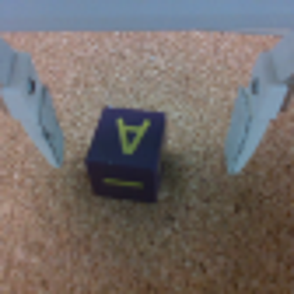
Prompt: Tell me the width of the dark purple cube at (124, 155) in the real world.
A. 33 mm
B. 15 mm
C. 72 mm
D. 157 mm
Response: A

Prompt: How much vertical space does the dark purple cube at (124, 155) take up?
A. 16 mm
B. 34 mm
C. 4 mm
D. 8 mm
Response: B

